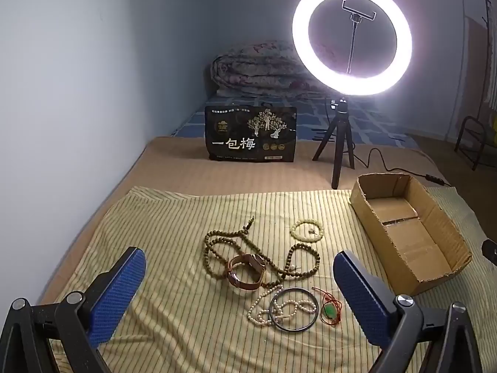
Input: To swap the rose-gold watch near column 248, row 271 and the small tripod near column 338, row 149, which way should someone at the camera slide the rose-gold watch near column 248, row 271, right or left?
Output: right
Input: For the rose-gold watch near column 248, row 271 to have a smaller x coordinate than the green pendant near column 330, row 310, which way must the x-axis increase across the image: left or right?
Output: right
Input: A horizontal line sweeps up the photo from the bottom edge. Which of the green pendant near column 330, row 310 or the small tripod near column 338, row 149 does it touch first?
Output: the green pendant
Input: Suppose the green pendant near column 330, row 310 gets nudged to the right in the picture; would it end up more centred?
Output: no
